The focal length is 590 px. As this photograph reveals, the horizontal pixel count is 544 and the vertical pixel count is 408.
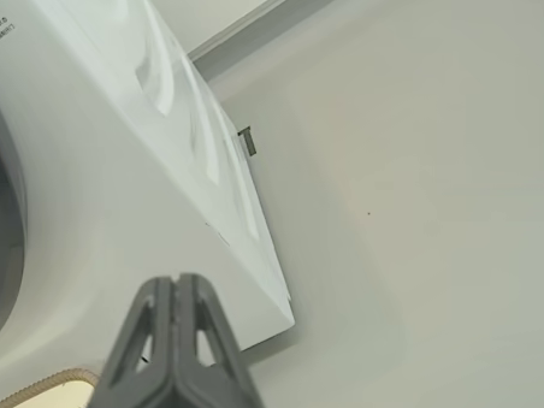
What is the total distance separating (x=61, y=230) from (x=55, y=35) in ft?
0.554

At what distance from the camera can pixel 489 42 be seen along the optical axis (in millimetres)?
844

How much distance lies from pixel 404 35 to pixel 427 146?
0.268m

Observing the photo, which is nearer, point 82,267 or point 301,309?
point 82,267

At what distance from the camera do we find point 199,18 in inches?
42.37

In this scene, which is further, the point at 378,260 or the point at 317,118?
the point at 317,118

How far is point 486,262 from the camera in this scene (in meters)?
0.610

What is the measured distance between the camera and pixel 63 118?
416 millimetres

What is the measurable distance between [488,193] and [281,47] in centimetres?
57.2

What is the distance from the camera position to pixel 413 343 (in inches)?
22.96

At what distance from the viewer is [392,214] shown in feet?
2.332

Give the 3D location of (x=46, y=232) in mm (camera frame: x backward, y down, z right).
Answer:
(-476, 24, -189)

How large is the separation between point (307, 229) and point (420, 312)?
198mm

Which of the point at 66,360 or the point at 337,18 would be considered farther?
the point at 337,18

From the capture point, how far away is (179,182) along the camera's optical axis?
1.566ft

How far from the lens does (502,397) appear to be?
515 millimetres

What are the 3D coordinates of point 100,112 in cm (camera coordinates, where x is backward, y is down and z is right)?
(-42.1, -6.7, -12.5)

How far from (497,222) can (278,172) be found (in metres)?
0.319

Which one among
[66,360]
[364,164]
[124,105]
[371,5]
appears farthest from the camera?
[371,5]

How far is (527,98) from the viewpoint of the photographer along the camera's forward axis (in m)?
0.739

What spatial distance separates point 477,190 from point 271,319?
0.264 meters

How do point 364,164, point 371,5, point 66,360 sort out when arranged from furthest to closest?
point 371,5 → point 364,164 → point 66,360

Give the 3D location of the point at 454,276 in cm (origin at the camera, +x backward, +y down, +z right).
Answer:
(-61.6, 7.1, 17.5)
